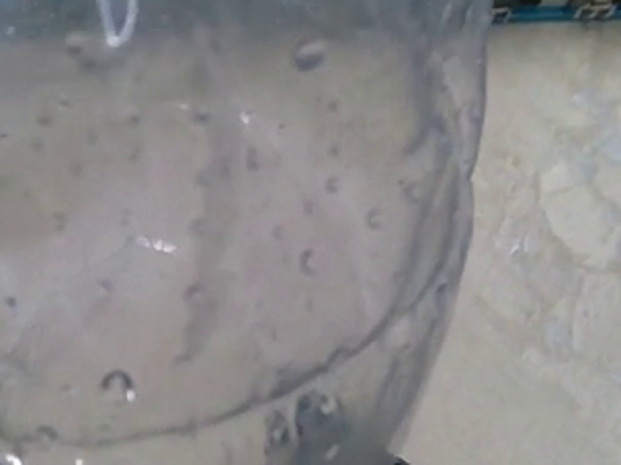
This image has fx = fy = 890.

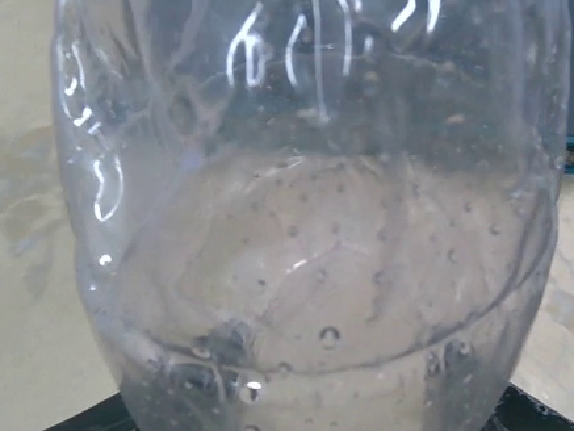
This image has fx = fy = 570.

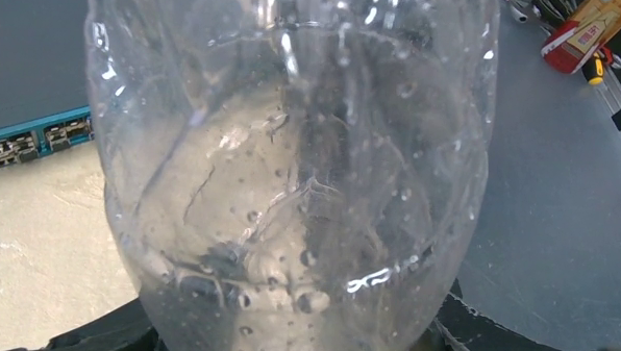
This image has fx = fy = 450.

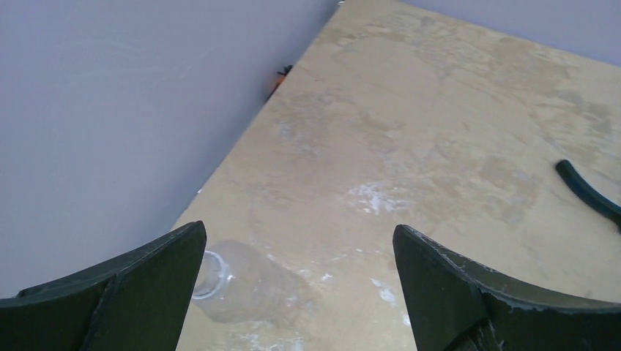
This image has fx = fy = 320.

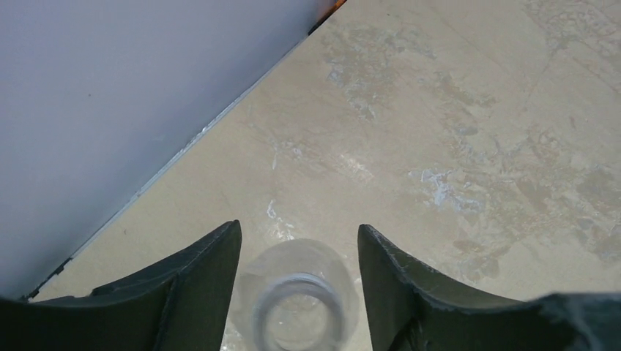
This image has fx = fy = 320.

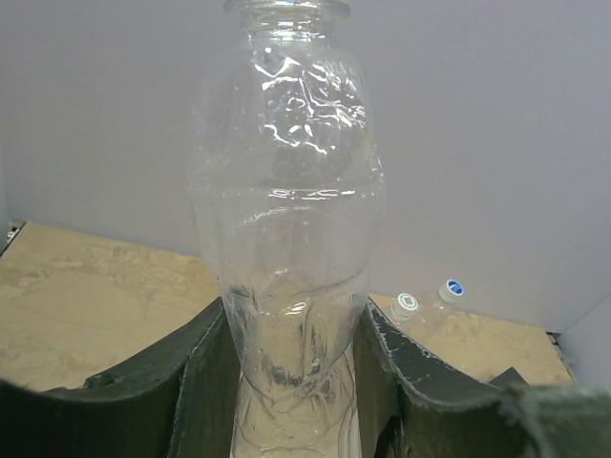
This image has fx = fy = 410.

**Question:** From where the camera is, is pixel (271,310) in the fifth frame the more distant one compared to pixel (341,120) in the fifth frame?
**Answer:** No

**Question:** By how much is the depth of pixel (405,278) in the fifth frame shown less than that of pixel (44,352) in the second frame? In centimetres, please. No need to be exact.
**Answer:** 25

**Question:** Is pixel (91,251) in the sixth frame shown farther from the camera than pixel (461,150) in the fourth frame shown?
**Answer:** Yes

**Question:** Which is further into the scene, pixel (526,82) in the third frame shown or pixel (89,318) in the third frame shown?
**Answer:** pixel (526,82) in the third frame shown

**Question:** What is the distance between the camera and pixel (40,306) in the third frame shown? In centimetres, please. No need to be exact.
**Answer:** 32

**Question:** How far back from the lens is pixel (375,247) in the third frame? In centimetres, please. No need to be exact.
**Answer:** 7

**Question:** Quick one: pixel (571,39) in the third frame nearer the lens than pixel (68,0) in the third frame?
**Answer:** No

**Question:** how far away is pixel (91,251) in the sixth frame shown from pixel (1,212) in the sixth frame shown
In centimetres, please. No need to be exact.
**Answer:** 15

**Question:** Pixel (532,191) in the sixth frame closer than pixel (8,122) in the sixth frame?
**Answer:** No

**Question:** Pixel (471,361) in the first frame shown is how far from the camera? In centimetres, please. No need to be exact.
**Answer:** 33

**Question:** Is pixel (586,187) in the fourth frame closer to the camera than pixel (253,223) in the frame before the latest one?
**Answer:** No

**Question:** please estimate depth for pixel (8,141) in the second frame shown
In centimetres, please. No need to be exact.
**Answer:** 39

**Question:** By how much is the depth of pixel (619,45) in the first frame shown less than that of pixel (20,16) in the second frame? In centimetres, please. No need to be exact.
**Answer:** 6

